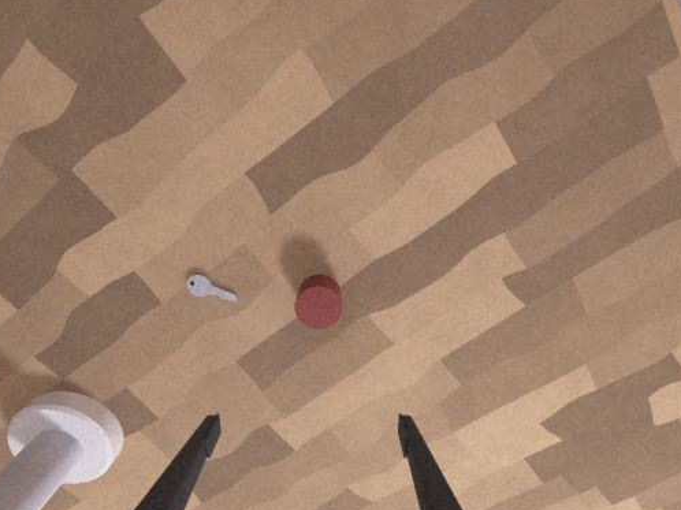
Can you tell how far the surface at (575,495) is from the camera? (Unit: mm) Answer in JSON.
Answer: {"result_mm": 347}
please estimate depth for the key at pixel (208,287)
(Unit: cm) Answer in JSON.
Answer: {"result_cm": 27.3}
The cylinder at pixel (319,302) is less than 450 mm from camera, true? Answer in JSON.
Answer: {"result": true}
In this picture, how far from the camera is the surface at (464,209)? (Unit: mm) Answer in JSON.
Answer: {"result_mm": 262}
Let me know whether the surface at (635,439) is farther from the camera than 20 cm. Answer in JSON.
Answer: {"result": true}
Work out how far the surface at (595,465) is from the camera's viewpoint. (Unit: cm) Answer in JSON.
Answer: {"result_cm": 33.6}
